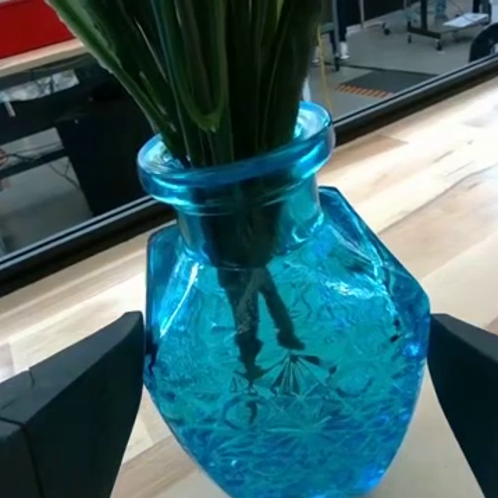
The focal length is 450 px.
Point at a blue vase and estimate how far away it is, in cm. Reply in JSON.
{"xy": [288, 305], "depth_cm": 9.4}
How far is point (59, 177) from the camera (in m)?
3.129
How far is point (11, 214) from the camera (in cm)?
274.1
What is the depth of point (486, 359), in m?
0.082
